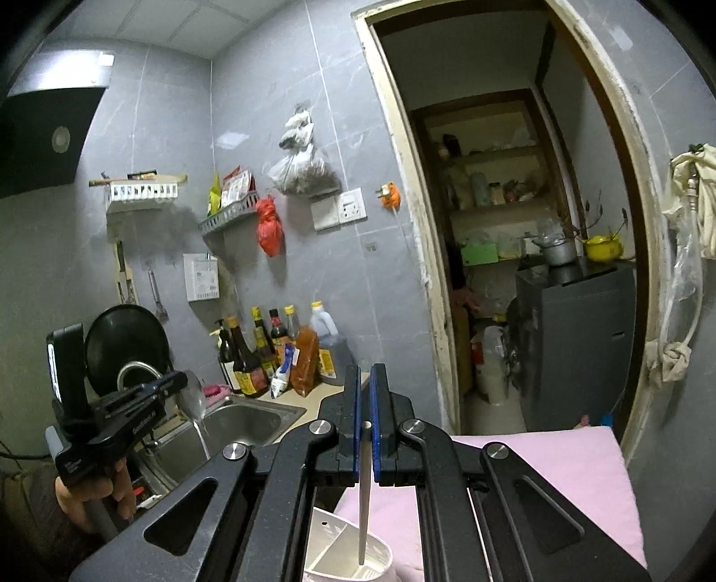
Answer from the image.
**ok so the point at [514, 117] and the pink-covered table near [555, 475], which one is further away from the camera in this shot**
point at [514, 117]

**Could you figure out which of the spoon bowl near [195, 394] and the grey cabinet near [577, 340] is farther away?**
grey cabinet

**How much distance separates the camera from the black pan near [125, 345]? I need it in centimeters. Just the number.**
56.4

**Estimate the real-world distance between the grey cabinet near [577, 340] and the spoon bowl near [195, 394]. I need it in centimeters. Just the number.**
123.1

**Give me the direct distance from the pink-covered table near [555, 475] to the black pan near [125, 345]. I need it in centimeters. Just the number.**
102.4

